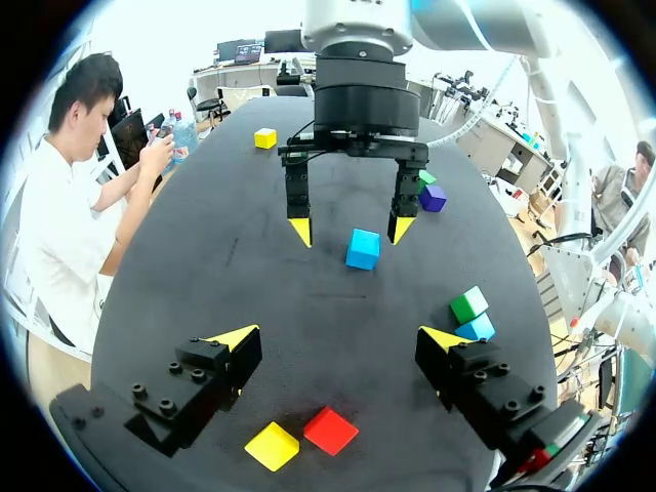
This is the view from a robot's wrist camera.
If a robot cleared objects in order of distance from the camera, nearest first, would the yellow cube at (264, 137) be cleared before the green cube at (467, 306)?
No
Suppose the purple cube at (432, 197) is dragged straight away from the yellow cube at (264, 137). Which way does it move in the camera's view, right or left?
Right
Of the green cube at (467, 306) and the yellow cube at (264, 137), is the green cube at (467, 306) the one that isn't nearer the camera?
No
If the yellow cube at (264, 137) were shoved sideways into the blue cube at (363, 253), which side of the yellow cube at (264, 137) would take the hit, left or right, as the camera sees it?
Right
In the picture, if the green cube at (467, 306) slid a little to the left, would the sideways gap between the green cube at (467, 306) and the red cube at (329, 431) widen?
No
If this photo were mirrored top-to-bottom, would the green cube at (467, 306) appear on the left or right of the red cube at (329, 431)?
Right
